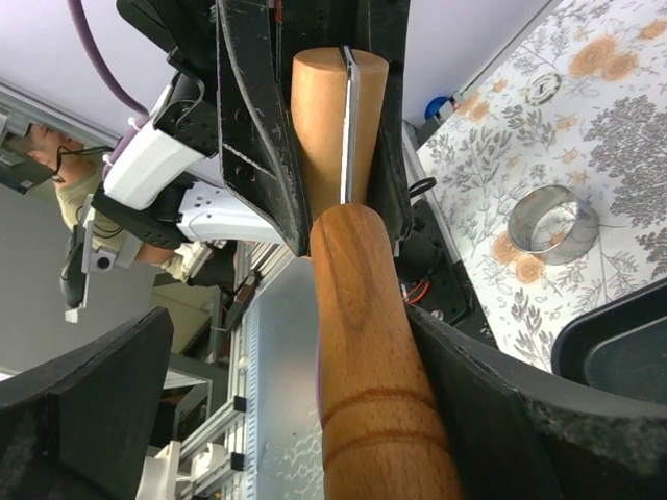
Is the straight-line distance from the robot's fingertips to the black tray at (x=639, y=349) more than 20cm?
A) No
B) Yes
B)
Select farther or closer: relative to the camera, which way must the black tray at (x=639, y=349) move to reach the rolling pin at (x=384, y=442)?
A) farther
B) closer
B)
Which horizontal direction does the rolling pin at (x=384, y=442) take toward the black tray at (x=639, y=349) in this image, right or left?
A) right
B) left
A)
